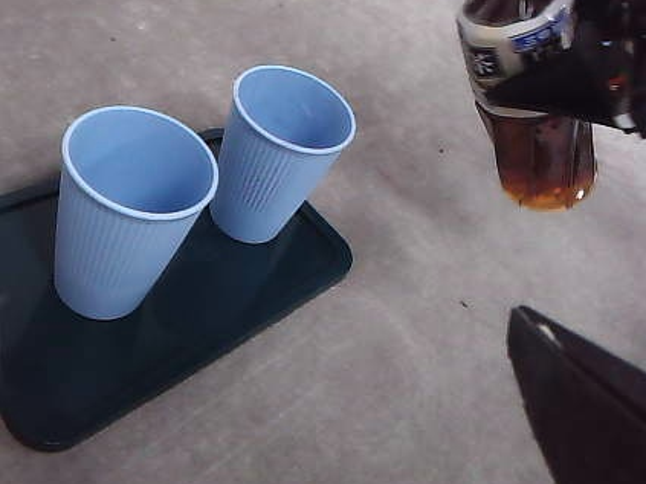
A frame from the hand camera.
Annotating this image, I draw a line starting at the dark bottle near (515, 14) and ending at the gripper. Does it head left or right?
Left.
Sorting the image centre and the tray near (75, 373) by x descending, which comes first, the centre or the object?
The centre.
Pushing the tray near (75, 373) rightward: does that bring it nearer the image centre?
Yes.
